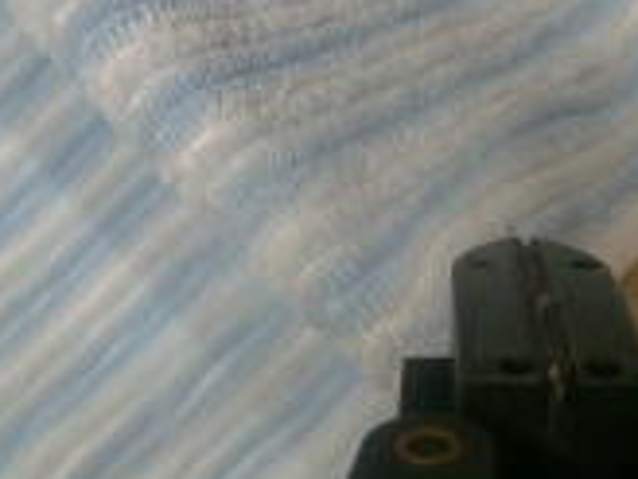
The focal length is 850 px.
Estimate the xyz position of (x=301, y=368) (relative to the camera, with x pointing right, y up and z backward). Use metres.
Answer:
(-0.003, -0.026, -0.173)

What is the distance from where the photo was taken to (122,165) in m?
0.19

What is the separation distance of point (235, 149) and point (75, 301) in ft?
0.16

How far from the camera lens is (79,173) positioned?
0.19m

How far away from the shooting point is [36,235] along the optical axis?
18.8cm

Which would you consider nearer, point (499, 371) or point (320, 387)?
point (499, 371)

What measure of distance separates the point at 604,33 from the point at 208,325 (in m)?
0.10

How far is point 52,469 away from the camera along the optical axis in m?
0.18

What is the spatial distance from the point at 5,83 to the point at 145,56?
0.04 metres

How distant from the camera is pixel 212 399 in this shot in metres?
0.17

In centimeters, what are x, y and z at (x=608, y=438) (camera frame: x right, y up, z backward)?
(2.8, -2.0, -7.9)

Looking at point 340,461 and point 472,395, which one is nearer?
point 472,395

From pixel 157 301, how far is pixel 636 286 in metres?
0.10

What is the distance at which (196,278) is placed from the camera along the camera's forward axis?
0.593 ft

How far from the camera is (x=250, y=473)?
0.17 meters

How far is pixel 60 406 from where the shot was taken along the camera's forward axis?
0.18 m

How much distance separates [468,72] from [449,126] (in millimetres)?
14

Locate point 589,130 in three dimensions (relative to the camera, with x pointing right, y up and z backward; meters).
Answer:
(0.057, 0.023, -0.174)

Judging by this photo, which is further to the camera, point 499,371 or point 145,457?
point 145,457

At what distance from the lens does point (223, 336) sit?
0.18 meters

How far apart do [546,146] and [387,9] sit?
0.147ft
